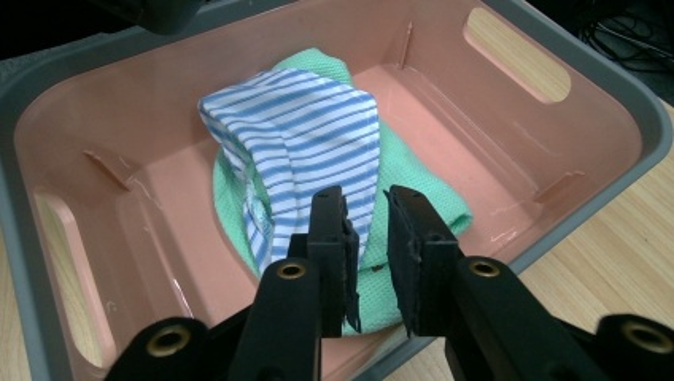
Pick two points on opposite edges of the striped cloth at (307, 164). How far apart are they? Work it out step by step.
Physical span ≈ 8.9 cm
Opposite edges: (236, 176), (379, 153)
Span in pixels = √((379 − 236)² + (176 − 153)²) = 145 px
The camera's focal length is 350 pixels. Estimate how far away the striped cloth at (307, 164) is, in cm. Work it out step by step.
Depth = focal length × physical span / span in pixels = 350 × 8.9 / 145 = 21.5 cm
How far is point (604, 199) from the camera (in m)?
0.138
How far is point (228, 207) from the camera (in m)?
0.213
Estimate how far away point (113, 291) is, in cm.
16.5
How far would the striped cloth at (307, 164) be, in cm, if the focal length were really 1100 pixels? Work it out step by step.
Depth = focal length × physical span / span in pixels = 1100 × 8.9 / 145 = 67.5 cm
